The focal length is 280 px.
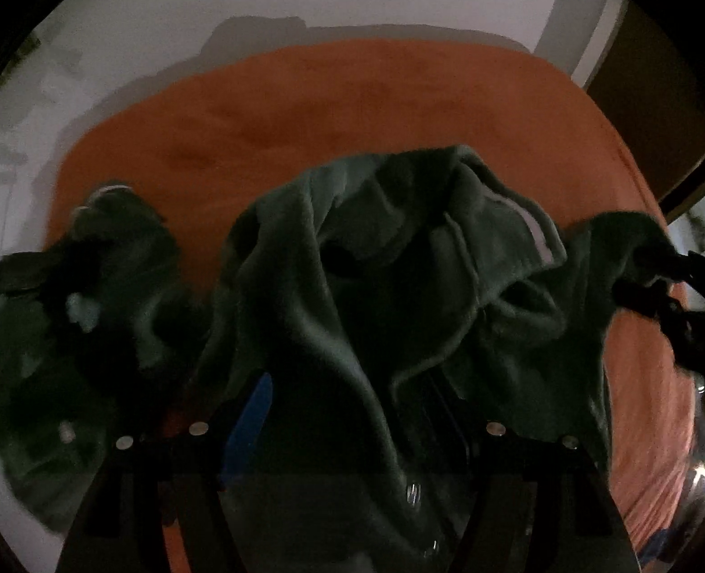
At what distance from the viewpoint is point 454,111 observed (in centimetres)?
35.4

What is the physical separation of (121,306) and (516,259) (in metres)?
0.377

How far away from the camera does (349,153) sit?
1.090 ft

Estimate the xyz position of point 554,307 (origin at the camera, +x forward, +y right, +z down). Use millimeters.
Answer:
(225, 202, 19)

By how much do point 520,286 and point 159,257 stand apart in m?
0.375

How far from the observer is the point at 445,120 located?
0.348 meters

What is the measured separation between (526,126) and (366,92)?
277mm

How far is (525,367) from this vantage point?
0.230 m

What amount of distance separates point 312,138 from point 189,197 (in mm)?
187

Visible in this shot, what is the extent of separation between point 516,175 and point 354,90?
10.93 inches

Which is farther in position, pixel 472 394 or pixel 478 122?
pixel 478 122

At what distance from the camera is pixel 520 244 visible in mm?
216

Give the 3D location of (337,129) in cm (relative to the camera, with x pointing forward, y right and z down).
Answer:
(34.5, -2.0, -22.0)

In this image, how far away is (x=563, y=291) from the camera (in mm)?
238

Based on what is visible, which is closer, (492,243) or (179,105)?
(492,243)

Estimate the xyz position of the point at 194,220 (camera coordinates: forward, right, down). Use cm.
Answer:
(31.5, -20.4, -8.8)

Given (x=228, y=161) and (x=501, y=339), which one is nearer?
(x=501, y=339)

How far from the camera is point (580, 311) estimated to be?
23.5 centimetres

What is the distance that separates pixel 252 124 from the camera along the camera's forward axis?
13.94 inches

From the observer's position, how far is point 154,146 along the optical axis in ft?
1.175

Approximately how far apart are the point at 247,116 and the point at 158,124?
0.215 meters
